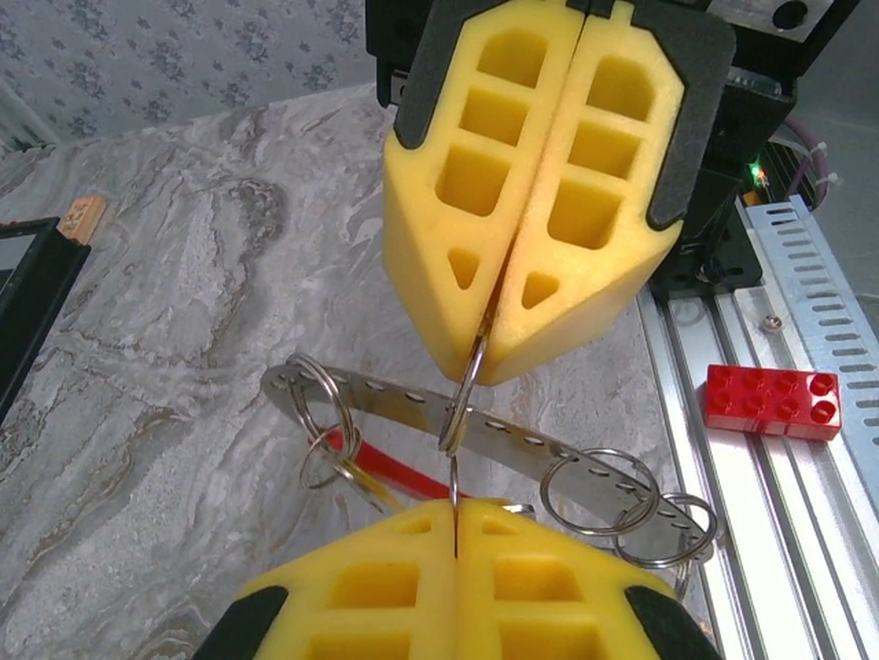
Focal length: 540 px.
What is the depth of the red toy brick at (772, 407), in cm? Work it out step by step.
True span ≈ 3.6 cm
Edges: (770, 435), (775, 370)
Span in the image = √((775 - 770)² + (435 - 370)²) = 65 px
Depth = focal length × true span / span in the image = 540 × 3.6 / 65 = 29.9 cm
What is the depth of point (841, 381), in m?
0.310
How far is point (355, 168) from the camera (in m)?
0.512
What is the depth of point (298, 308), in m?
0.428
